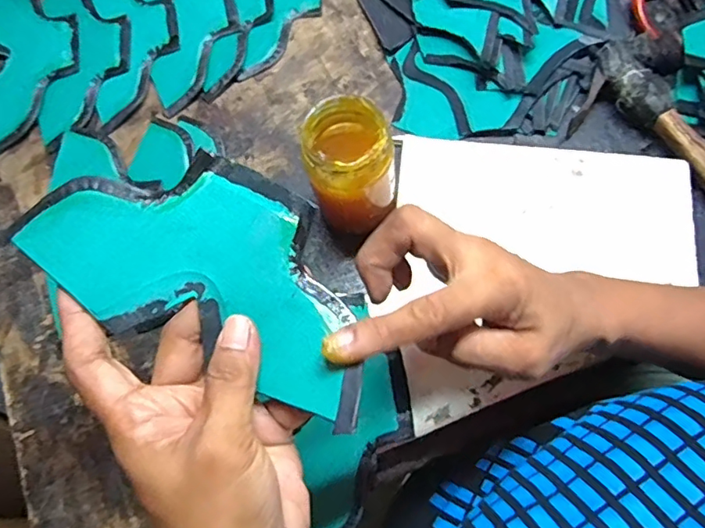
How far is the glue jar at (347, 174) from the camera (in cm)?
38.4
